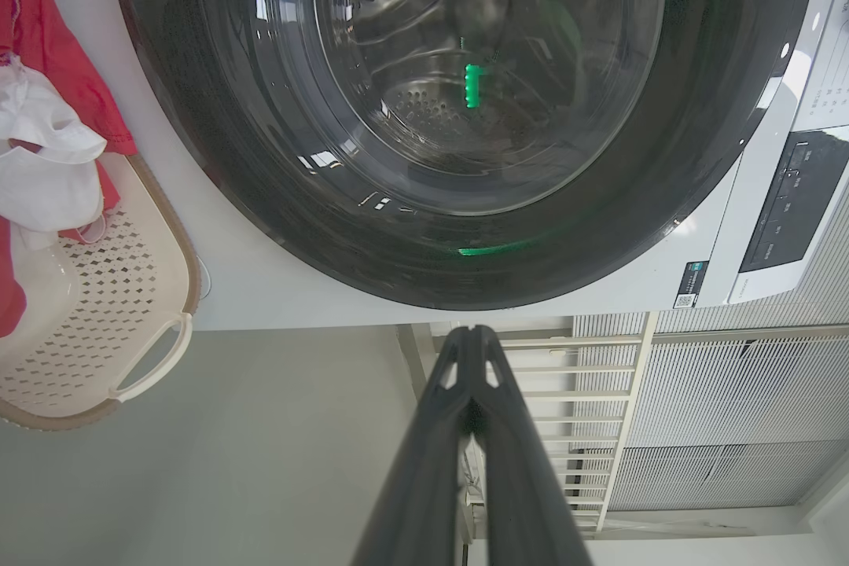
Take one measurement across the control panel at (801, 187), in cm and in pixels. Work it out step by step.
Actual size ≈ 18.4 cm
Edge pixels: (768, 267), (827, 126)
Apparent size = √((827 - 768)² + (267 - 126)²) = 153 px
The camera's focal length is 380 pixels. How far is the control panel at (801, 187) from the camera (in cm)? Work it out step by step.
Depth = focal length · actual size / apparent size = 380 · 18.4 / 153 = 45.7 cm
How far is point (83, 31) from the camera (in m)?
0.327
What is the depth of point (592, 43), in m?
0.332
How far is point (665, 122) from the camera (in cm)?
33.3
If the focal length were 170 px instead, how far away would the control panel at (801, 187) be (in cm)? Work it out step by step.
Depth = focal length · actual size / apparent size = 170 · 18.4 / 153 = 20.4 cm
